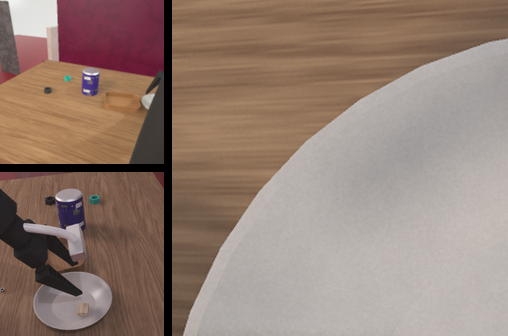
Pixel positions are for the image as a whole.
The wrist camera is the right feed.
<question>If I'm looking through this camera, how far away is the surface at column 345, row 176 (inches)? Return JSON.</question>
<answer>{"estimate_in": 5.9}</answer>
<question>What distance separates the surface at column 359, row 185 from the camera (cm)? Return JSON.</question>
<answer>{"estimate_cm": 15.0}</answer>
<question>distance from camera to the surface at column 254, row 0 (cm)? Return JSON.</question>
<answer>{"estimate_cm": 19.1}</answer>
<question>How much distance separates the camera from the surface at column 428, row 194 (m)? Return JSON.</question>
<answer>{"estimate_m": 0.150}</answer>
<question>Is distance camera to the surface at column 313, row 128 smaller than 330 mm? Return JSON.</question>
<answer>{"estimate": true}</answer>
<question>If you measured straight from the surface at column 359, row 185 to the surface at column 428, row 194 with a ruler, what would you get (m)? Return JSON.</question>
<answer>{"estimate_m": 0.015}</answer>
